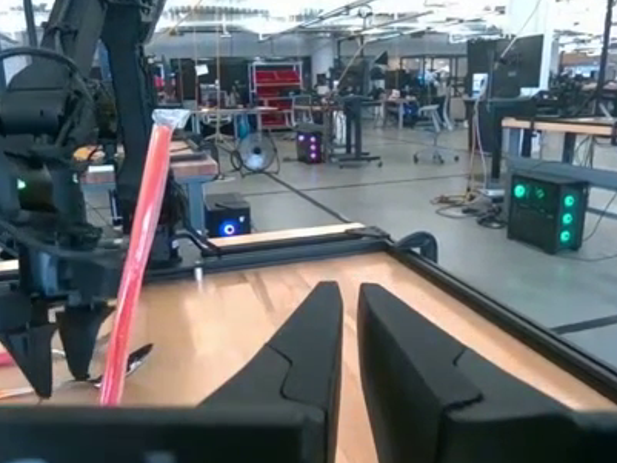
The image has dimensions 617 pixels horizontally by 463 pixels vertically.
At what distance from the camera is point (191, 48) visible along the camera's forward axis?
5.08 meters

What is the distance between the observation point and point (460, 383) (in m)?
0.06

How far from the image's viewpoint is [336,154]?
5.44 m

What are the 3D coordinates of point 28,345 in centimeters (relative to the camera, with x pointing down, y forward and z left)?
(9.3, 39.9, 22.8)

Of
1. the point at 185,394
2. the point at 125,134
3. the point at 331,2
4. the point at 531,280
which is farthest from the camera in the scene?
the point at 331,2

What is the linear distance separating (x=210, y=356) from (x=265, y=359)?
1.625 feet

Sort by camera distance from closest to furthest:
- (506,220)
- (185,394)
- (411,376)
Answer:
(411,376) < (185,394) < (506,220)

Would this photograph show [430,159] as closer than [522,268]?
No

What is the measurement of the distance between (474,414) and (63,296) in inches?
17.50

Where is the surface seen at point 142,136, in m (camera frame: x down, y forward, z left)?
(-0.127, 0.656, 0.222)

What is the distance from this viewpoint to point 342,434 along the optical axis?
42.2 cm

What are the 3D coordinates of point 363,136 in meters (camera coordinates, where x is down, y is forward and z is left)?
(-1.094, 5.692, -0.631)

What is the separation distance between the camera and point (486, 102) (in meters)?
4.02

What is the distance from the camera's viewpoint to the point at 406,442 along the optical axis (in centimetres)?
7.2

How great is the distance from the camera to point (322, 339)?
7.6 cm

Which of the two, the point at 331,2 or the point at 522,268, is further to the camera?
the point at 331,2

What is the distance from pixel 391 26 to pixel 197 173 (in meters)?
4.21

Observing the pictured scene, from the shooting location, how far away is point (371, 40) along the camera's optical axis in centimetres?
534.2

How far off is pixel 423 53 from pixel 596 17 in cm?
163.6

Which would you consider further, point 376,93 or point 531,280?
point 376,93

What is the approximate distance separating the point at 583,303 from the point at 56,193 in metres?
2.67

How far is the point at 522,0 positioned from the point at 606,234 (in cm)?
241.7

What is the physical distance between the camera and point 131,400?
469mm
